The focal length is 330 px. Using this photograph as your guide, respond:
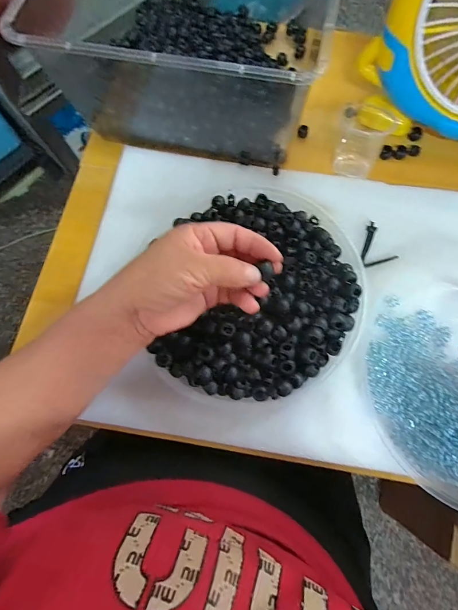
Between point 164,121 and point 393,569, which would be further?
point 393,569

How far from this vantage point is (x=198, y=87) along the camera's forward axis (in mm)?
416

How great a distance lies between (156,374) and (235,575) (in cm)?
16.0

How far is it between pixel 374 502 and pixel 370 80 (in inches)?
34.20

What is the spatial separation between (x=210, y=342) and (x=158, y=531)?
0.450 feet

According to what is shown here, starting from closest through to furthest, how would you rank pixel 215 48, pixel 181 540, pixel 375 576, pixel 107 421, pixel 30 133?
pixel 181 540 → pixel 107 421 → pixel 215 48 → pixel 375 576 → pixel 30 133

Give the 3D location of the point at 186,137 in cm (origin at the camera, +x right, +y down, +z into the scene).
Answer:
(-5.2, -21.3, 41.3)

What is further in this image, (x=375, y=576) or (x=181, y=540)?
(x=375, y=576)

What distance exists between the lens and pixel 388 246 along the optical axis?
0.364m

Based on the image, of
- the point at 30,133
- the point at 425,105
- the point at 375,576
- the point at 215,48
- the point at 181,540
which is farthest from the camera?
the point at 30,133

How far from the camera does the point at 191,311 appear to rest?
9.74 inches

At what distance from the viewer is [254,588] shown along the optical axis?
21.0 centimetres

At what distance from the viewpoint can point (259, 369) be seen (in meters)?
0.301

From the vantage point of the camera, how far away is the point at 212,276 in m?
0.223

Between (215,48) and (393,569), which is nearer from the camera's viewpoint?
(215,48)

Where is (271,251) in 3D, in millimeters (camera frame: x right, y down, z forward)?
(32, -40, 240)

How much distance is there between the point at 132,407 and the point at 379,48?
1.549ft

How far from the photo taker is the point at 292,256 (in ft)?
1.061

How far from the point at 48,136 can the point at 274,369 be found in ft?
2.899

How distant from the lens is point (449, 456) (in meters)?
0.299

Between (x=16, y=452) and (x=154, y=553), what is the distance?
0.126 m

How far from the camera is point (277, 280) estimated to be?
31.8 centimetres

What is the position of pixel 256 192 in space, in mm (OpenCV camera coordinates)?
(32, -125, 355)
